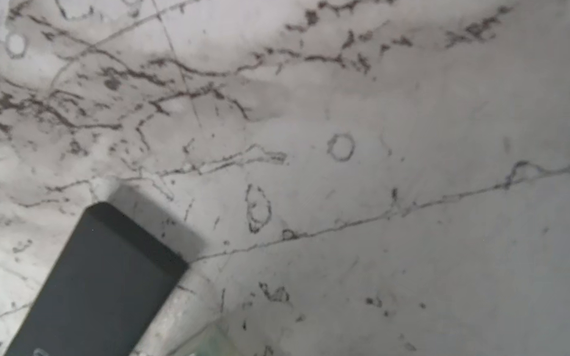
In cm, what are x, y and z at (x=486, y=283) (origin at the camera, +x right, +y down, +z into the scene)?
(4.4, 2.2, 9.2)

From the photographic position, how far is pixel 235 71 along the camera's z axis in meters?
0.09

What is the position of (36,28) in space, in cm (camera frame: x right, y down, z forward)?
(-5.5, -3.0, 9.1)

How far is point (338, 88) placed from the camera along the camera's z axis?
0.09 m

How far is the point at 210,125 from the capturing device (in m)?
0.09

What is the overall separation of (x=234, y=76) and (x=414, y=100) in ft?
0.12

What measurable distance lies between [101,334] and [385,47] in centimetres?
8.5

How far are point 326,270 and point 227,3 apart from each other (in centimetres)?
5.8

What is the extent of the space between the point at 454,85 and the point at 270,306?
6.0 centimetres

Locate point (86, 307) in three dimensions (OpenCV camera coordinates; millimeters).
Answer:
(-45, 27, 88)

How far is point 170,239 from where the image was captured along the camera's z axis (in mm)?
95

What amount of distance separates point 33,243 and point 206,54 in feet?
0.20

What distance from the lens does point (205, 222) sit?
0.09 meters

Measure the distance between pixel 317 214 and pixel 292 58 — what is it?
31 millimetres

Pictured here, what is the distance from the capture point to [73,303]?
0.09 metres

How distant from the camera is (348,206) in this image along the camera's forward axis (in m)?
0.09

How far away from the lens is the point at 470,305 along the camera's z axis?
0.09 metres

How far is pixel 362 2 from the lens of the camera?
0.09 metres
